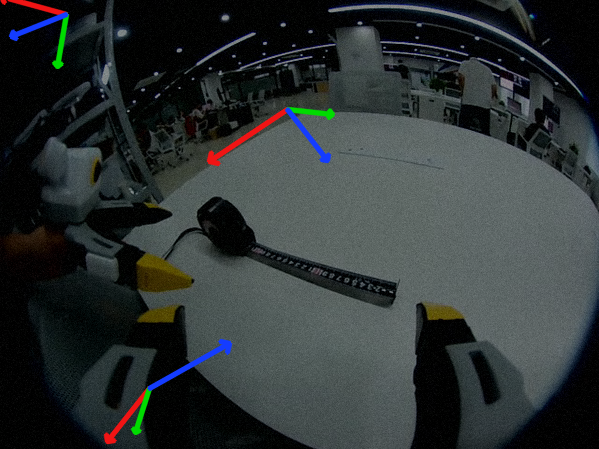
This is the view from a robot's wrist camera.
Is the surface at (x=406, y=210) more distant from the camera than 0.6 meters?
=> nope
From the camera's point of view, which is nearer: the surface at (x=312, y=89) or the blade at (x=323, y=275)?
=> blade at (x=323, y=275)
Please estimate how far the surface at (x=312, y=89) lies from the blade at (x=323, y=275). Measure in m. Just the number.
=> 6.694
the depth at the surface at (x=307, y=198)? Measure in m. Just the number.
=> 0.391
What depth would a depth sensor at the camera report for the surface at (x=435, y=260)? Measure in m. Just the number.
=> 0.235
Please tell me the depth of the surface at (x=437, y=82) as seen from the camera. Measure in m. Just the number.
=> 2.159
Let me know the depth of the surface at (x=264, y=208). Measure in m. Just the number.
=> 0.391
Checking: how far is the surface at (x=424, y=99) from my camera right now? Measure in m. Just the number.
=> 2.074
